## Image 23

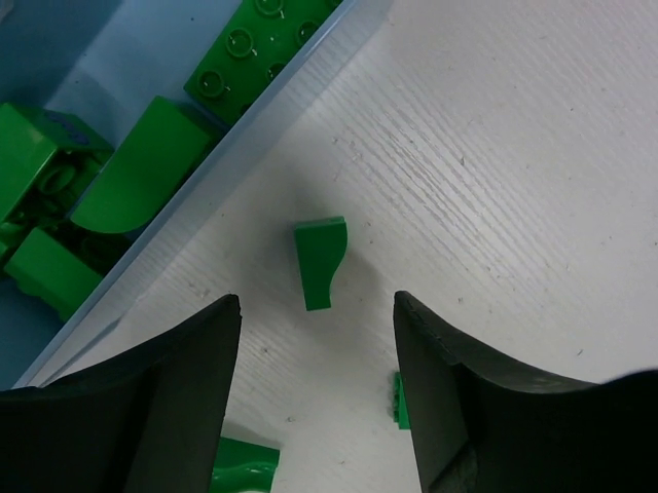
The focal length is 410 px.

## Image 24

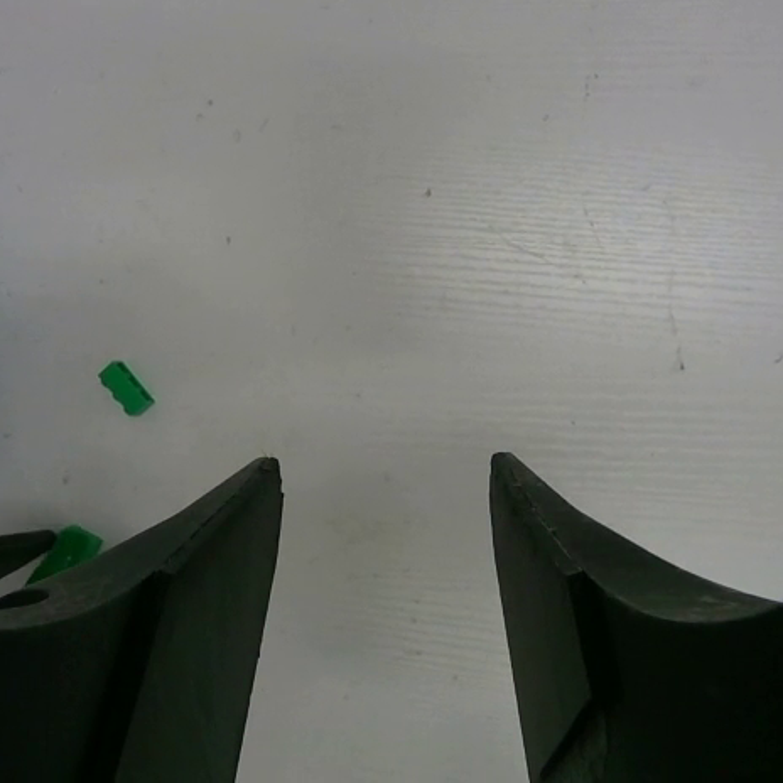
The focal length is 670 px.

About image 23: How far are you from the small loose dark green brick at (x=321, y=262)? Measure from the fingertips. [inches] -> Around 0.6 in
